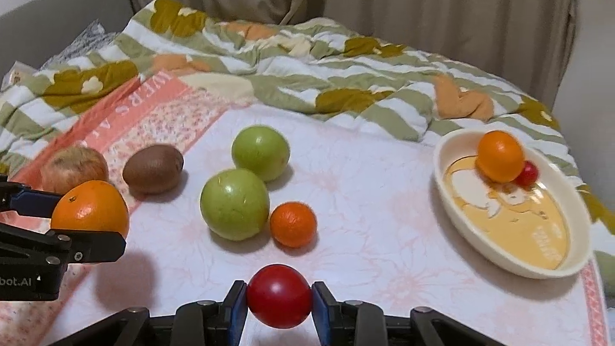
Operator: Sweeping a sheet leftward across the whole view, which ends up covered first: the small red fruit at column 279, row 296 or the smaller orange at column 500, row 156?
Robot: The smaller orange.
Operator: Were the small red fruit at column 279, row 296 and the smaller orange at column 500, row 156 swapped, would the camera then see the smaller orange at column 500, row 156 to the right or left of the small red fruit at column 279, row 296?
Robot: Left.
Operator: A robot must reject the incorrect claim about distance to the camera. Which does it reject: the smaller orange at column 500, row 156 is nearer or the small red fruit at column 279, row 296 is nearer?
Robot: The smaller orange is nearer.
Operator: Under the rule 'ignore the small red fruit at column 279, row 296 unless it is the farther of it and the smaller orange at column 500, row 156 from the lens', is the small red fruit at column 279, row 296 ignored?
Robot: Yes.
